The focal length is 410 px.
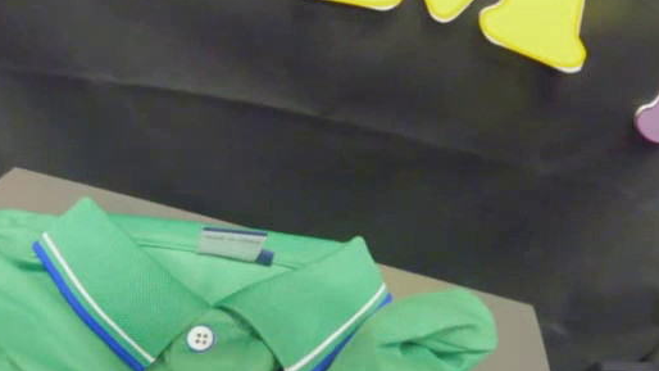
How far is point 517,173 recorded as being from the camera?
0.560 meters

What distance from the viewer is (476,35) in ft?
1.463

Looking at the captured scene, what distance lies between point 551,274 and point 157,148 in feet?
2.326

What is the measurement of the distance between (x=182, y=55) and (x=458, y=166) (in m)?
0.387

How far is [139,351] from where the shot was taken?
12.4 cm

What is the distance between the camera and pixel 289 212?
0.595 meters

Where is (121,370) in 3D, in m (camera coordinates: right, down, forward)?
(-0.073, 0.076, 0.121)

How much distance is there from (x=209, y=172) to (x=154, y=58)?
0.196 meters

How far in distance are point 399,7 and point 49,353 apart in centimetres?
47.9

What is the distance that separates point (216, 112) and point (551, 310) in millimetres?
753

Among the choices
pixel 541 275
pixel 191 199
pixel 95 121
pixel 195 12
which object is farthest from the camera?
pixel 541 275

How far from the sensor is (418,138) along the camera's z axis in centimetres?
52.8

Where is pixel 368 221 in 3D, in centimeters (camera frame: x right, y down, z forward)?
(5.8, 5.8, 60.6)

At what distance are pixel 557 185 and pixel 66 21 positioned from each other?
2.381 ft

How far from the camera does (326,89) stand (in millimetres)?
488

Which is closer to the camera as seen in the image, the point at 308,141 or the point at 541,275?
the point at 308,141

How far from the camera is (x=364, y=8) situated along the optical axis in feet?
1.410

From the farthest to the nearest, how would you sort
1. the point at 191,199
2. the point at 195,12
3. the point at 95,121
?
the point at 191,199
the point at 95,121
the point at 195,12

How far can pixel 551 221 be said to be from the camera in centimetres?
60.7

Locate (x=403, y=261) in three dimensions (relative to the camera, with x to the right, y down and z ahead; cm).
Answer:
(12.2, 13.4, 65.2)

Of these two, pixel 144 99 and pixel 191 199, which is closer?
pixel 144 99

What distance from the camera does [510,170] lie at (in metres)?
0.555

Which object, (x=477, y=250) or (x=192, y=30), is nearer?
(x=192, y=30)
